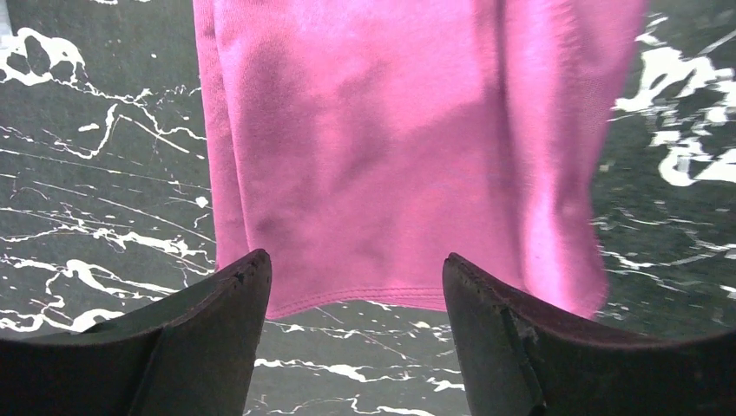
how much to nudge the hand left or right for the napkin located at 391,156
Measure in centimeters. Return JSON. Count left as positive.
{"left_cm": -1.7}

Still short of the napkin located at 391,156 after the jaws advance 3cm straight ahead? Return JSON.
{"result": true}

